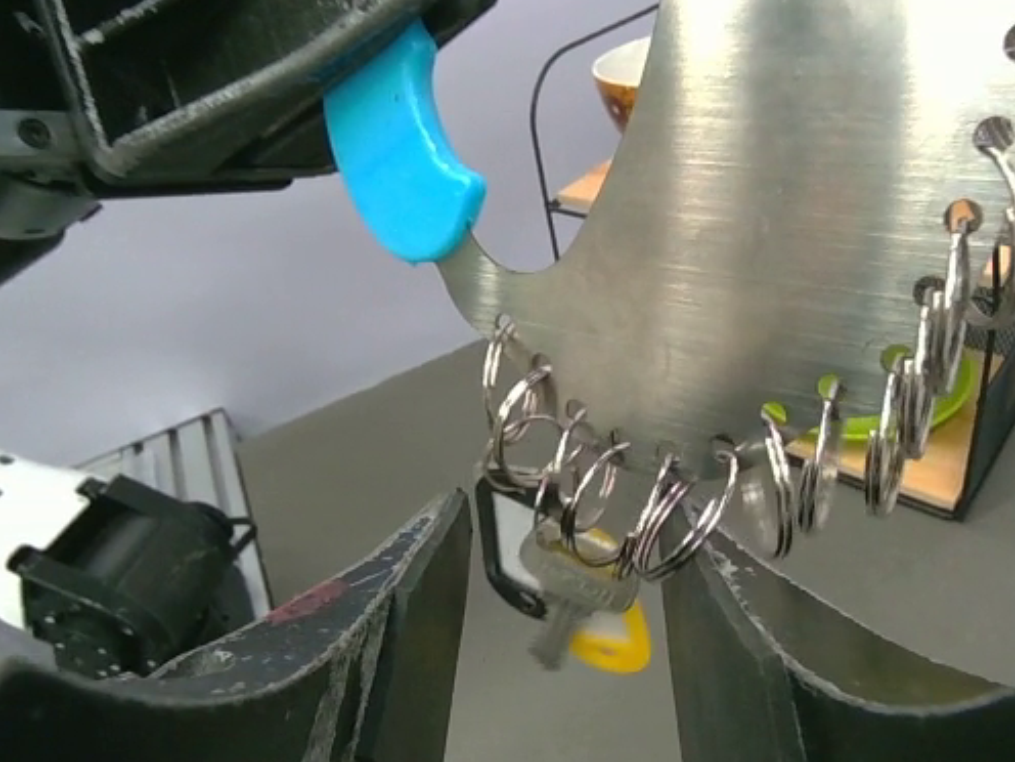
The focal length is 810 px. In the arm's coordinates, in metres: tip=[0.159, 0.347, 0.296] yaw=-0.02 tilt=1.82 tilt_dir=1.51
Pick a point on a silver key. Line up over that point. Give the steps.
Silver key: at (574, 588)
Spot straight below the gripper: (565, 508)
Error right in the picture ≈ 0.001 m
Error up in the picture ≈ -0.017 m
Picture right, in the arm's axes = (cos(yaw), sin(yaw)) = (cos(-0.02), sin(-0.02)) = (1.000, -0.020)
Picture up, in the arm's axes = (-sin(yaw), cos(yaw)) = (0.020, 1.000)
Move = error right × picture right + error up × picture up = 0.001 × (1.000, -0.020) + (-0.017) × (0.020, 1.000) = (0.001, -0.017) m
Goal = tip + move = (0.159, 0.347) + (0.001, -0.017) = (0.160, 0.330) m
Distance to move = √(0.001² + (-0.017)²) = 0.017 m
Already lined up (within 0.02 m)? 0.017 < 0.02, so yes
